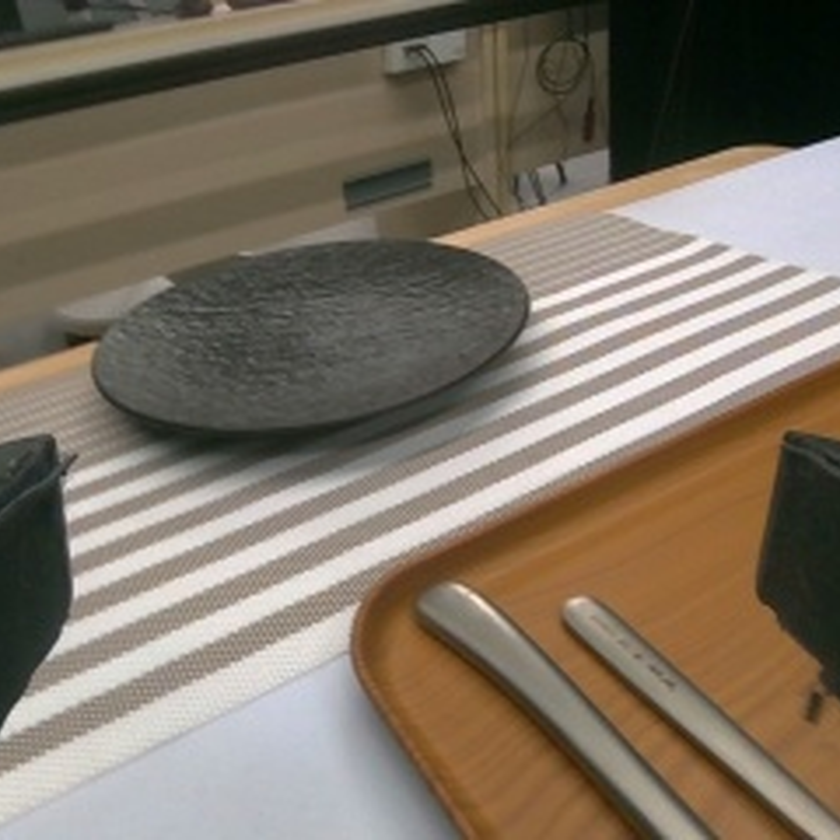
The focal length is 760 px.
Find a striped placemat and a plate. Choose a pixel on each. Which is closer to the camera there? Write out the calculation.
Striped placemat: pixel (239, 533), depth ≈ 26.3 cm
Plate: pixel (316, 337), depth ≈ 37.7 cm
Depths: 26.3 < 37.7
Closer: striped placemat
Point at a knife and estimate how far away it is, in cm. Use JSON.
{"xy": [467, 621], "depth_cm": 20.5}
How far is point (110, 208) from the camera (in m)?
1.363
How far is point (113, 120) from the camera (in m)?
1.300
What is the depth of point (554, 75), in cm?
164.9
